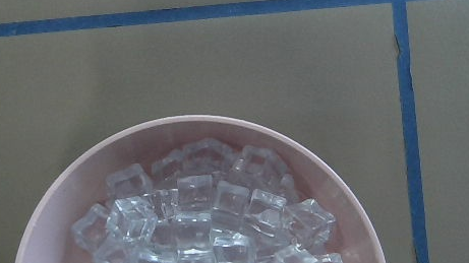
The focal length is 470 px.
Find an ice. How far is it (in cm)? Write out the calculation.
Position in the image: (129, 182)
Endpoints: (107, 187), (148, 176)
Apparent span = √((148 − 107)² + (187 − 176)²) = 42 px
Actual span ≈ 2.7 cm
Depth = focal length × actual span / apparent span = 470 × 2.7 / 42 = 30.2 cm
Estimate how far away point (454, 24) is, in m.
0.346
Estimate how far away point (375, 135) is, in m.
0.345
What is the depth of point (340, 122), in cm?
34.7
